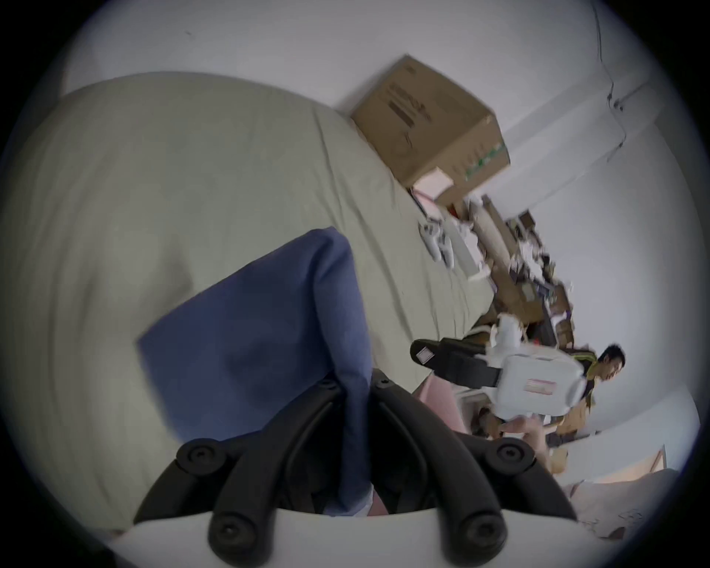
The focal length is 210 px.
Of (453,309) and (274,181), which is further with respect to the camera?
(453,309)

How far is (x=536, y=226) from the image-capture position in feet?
7.441

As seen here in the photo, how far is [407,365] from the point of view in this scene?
1.204 ft

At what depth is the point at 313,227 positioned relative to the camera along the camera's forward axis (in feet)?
1.209

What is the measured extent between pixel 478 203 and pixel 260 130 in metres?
1.416

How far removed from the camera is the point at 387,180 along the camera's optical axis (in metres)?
0.718

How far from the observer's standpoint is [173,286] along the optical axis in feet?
0.612

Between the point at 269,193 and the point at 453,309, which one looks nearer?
the point at 269,193

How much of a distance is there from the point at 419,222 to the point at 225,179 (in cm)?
63.7

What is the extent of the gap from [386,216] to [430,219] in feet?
1.104

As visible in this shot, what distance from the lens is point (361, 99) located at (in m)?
0.828

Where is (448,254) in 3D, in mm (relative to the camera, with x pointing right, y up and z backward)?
(327, 106, -686)

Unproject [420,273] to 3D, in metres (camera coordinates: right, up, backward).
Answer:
(0.173, 0.030, -0.543)

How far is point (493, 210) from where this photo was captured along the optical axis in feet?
4.752

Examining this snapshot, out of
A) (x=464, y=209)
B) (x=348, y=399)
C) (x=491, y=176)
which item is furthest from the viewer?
(x=464, y=209)

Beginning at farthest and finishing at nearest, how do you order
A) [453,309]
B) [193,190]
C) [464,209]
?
[464,209], [453,309], [193,190]

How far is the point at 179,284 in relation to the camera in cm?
19.3

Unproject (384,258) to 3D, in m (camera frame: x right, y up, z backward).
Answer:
(0.064, 0.060, -0.466)

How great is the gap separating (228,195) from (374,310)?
0.320 meters

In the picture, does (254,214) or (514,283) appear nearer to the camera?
(254,214)

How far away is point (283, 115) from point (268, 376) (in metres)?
0.730

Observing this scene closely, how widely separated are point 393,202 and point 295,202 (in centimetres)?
38.5

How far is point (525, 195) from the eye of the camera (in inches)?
80.33
